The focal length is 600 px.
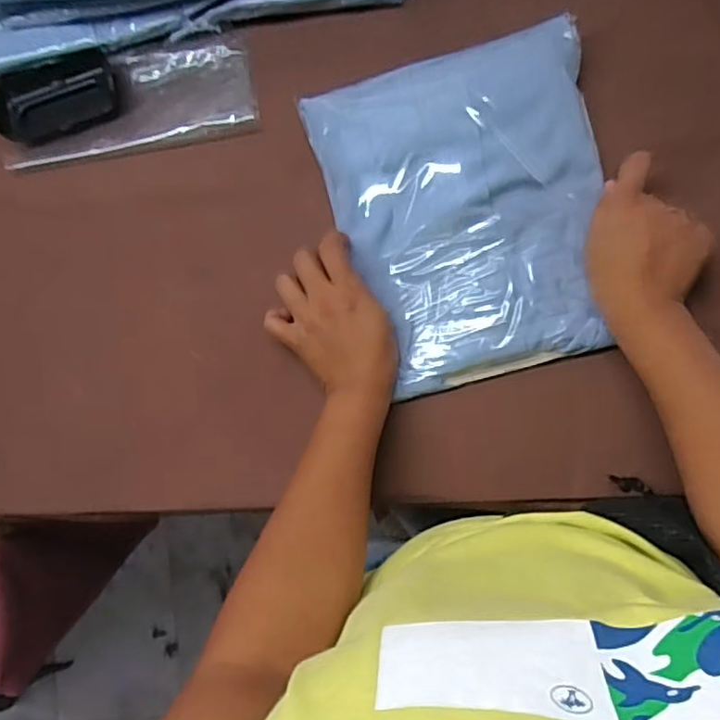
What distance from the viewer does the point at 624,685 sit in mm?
189

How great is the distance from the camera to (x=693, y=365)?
38.3 cm

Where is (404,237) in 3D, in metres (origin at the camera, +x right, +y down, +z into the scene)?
(0.035, -0.095, 0.480)

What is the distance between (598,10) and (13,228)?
21.32 inches

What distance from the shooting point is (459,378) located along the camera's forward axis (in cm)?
47.5

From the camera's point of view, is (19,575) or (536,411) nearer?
(536,411)

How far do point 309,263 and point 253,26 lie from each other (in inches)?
9.33

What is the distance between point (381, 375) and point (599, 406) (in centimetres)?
17.1

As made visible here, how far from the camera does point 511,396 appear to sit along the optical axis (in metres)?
0.475

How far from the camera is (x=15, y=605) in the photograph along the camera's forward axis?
54.9 cm

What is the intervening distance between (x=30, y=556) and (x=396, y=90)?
20.78 inches

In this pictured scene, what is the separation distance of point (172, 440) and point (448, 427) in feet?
0.764

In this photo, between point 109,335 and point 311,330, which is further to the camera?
point 109,335

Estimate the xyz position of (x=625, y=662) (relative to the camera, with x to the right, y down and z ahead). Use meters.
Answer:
(0.091, 0.103, 0.197)

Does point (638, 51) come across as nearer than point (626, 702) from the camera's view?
No

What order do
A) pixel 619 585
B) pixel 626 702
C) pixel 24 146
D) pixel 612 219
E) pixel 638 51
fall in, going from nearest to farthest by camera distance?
pixel 626 702 < pixel 619 585 < pixel 612 219 < pixel 638 51 < pixel 24 146

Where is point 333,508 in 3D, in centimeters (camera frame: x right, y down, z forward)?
(-1.7, 9.5, 37.8)

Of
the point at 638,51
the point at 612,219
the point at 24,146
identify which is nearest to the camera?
the point at 612,219

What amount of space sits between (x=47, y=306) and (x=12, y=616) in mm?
287

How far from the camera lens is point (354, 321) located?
0.453 metres

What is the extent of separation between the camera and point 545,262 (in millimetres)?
467

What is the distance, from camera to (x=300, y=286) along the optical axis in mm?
474

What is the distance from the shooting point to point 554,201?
18.52 inches
